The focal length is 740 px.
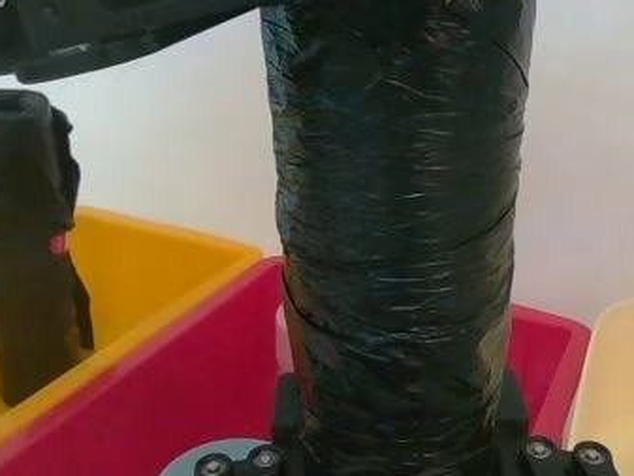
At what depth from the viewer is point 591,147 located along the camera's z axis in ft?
1.323

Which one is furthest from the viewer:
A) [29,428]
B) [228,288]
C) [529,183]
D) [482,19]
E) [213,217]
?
[213,217]

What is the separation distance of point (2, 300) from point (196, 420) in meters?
0.114

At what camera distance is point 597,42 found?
1.253ft

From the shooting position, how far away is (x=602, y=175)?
0.406m

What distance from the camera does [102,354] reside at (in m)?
0.320

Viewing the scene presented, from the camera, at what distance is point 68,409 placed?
0.287m

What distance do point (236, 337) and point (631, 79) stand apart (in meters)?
0.247

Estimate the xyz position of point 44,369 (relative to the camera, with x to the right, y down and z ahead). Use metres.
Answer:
(-0.142, 0.069, 0.397)

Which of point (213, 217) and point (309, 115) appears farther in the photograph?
point (213, 217)

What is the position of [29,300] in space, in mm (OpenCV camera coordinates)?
(-143, 31, 377)

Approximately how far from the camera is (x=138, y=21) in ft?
0.300

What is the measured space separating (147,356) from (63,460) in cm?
5.5

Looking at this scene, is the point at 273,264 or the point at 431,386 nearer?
the point at 431,386

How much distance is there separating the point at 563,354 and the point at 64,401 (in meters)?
0.218

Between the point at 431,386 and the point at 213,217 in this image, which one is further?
the point at 213,217

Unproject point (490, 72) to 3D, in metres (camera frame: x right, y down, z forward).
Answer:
(0.027, -0.026, 0.113)

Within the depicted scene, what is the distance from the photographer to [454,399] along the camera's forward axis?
0.460ft

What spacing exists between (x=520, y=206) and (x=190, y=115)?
245mm

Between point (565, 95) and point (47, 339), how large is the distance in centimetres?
30.5

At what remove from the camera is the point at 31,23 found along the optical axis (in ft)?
0.300

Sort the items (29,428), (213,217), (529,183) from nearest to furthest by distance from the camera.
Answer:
1. (29,428)
2. (529,183)
3. (213,217)

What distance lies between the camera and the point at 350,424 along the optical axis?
5.64 inches
